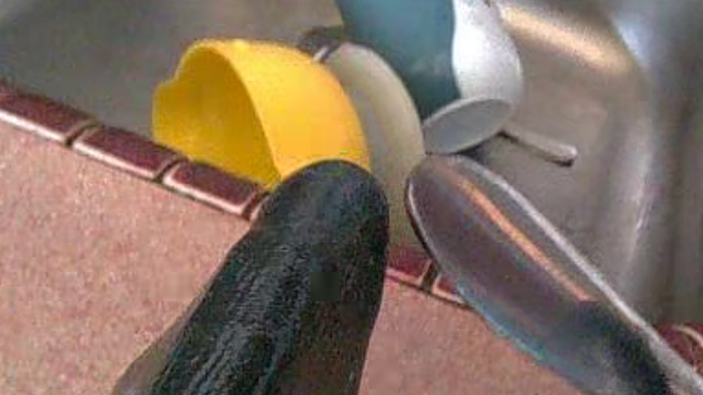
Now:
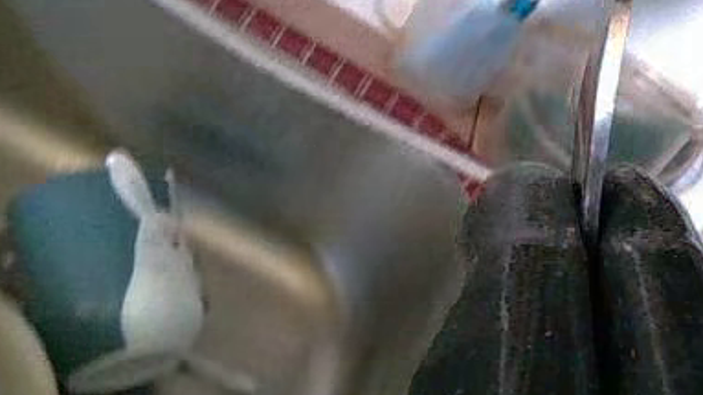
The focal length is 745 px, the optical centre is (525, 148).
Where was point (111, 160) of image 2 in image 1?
out of view
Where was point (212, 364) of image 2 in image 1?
[532, 134]
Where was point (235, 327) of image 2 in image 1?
[549, 100]
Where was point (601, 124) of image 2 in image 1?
moved
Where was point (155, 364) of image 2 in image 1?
[486, 118]
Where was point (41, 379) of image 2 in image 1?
[398, 102]
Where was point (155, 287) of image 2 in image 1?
[477, 38]
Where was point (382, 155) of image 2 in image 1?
out of view
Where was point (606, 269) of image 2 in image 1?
on the gripper
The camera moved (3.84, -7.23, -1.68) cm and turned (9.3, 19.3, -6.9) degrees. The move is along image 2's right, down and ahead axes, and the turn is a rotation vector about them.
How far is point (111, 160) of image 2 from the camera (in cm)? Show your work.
Same point in image 1: out of view, so can't triangulate
Estimated depth ≈ 37.0 cm
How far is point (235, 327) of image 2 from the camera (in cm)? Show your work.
Same point in image 1: (549, 100)
Lens distortion: small
Without the rotation = (549, 100) rotated by (-9.3, -19.3, 6.9) degrees = (289, 210)
Disparity in y = 210 − 327 = -117 px
Pixels from centre = 210 − 148 = 62 px
Depth = (focal length × move down − pixels from centre × move ahead) ÷ disparity = (745 × (-7.23) − 62 × (-1.68)) ÷ (-117) = (-5386.35 − (-104.16)) ÷ (-117) = -5282.19 ÷ (-117) = 45.1 cm
